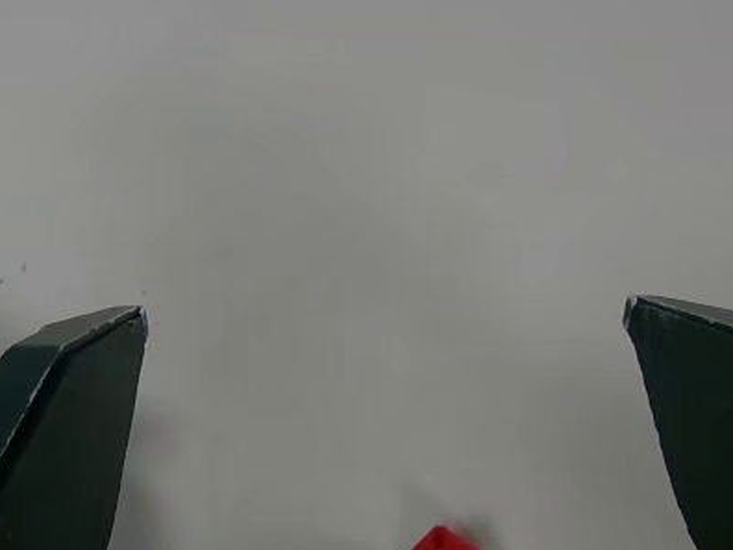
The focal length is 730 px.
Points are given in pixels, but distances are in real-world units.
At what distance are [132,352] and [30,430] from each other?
0.03 meters

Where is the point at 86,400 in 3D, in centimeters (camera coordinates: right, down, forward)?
(-3.1, 1.4, 7.8)

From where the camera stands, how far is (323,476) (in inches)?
8.44

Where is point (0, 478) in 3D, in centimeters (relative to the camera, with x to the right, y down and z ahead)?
(-3.1, 1.7, 6.0)

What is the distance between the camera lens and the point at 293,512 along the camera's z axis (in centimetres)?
21.0

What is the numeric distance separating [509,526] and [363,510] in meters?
0.04

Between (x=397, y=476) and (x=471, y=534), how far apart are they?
0.98 inches

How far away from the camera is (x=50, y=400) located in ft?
0.22

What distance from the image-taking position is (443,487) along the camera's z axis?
8.23 inches

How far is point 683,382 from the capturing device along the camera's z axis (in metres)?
0.09

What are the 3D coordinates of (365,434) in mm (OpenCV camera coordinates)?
(-1, 47, 221)

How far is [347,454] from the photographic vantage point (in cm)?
21.7

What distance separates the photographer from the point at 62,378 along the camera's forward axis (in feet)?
0.23

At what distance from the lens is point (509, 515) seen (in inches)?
7.96

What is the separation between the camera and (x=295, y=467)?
0.710 feet
